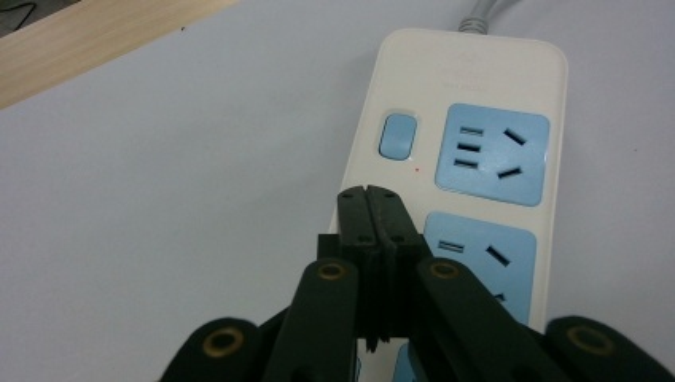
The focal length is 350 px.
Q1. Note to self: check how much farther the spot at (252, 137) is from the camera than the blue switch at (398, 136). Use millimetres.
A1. 45 mm

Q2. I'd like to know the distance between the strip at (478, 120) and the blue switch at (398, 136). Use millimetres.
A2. 28 mm

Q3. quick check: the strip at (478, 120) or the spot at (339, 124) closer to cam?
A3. The strip at (478, 120)

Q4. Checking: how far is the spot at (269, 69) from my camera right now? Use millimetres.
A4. 184 mm

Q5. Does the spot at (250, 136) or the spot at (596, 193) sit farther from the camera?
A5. The spot at (250, 136)

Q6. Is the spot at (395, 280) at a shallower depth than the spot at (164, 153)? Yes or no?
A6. Yes

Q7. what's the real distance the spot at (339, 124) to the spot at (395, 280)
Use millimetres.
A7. 104 mm

